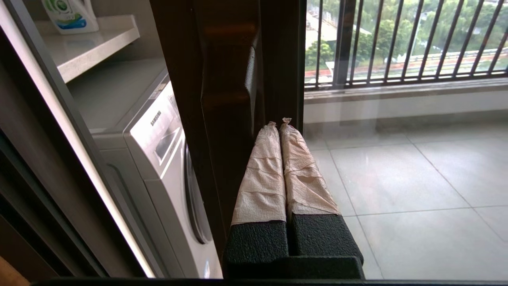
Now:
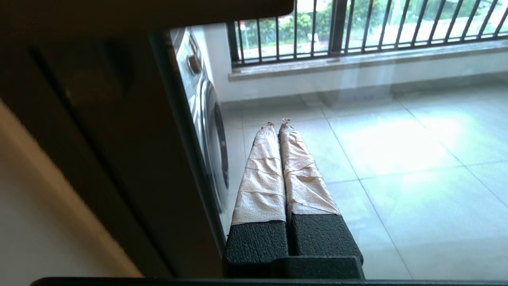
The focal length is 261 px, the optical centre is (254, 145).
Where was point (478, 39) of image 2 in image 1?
[488, 75]
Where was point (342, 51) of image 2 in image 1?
[347, 83]
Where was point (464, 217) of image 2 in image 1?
[469, 265]
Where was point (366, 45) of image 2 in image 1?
[371, 78]
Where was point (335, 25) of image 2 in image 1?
[340, 58]
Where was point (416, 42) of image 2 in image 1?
[423, 76]
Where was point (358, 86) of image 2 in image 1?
[362, 118]
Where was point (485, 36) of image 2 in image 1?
[494, 73]
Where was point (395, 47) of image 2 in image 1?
[401, 81]
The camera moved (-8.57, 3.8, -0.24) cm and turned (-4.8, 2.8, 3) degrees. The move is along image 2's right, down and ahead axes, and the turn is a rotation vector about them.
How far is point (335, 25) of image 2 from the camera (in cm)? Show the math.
Same point in image 1: (340, 58)
Lens distortion: small
Without the rotation = (340, 58) rotated by (4.8, -2.8, -3) degrees = (323, 30)
Disparity in x = 323 - 335 = -12 px
Pixels from centre = 323 - 254 = 69 px
Depth = (focal length * move right - pixels from centre * move ahead) / disparity = (261 * (-8.57) - 69 * (-0.24)) / (-12) = (-2236.77 - (-16.56)) / (-12) = -2220.21 / (-12) = 185.0 cm
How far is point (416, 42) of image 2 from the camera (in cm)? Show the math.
Same point in image 1: (423, 76)
Lens distortion: small
Without the rotation = (423, 76) rotated by (4.8, -2.8, -3) degrees = (405, 46)
Disparity in x = 405 - 416 = -11 px
Pixels from centre = 405 - 254 = 151 px
Depth = (focal length * move right - pixels from centre * move ahead) / disparity = (261 * (-8.57) - 151 * (-0.24)) / (-11) = (-2236.77 - (-36.24)) / (-11) = -2200.53 / (-11) = 200.0 cm
